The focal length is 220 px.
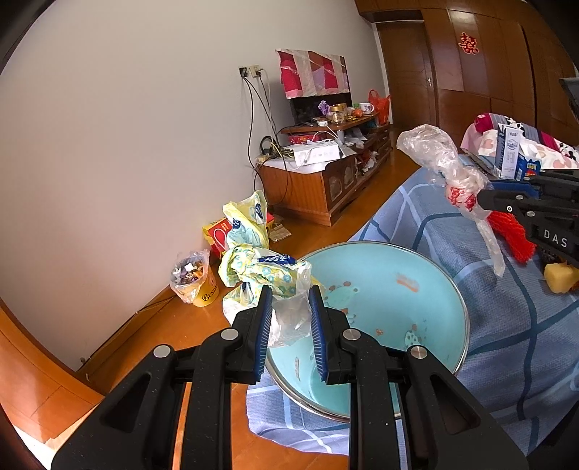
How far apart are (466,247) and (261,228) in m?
0.244

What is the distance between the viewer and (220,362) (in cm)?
6.1

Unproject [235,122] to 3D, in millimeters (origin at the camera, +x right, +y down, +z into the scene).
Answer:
(-331, -697, 1196)

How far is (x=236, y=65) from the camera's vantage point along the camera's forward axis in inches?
41.80

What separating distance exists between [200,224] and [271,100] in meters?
0.974

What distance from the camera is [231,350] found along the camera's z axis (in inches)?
2.77

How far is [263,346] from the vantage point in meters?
0.080

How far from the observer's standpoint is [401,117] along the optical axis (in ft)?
10.608

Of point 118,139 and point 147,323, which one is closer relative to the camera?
point 118,139

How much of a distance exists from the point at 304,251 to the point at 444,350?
1.068 m

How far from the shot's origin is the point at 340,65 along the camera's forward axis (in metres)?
1.536

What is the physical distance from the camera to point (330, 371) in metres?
0.062

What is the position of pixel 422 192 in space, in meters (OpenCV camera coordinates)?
(0.231, -0.079, 0.334)

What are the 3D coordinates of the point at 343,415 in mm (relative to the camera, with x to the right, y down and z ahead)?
(41, 135, 126)

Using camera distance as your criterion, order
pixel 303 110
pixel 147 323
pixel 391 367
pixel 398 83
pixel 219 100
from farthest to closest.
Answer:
1. pixel 398 83
2. pixel 303 110
3. pixel 219 100
4. pixel 147 323
5. pixel 391 367

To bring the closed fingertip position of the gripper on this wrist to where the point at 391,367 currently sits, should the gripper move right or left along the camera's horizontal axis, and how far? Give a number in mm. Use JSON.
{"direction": "right", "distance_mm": 36}

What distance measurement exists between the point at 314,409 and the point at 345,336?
0.115m

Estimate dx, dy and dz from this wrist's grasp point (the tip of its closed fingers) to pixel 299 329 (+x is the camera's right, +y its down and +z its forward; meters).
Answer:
(0.006, 0.017, -0.011)

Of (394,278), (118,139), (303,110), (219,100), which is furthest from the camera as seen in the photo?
(303,110)

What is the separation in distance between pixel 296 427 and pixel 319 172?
1113 mm

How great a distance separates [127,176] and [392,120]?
4.164m

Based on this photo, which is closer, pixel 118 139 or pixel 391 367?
pixel 391 367

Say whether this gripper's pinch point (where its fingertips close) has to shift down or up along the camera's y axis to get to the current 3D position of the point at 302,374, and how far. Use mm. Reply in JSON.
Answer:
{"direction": "down", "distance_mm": 173}

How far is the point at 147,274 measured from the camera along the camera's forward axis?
3.305 ft

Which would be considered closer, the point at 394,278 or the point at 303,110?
the point at 394,278

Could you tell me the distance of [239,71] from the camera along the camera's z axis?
1090mm

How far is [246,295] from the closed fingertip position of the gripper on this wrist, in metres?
0.031
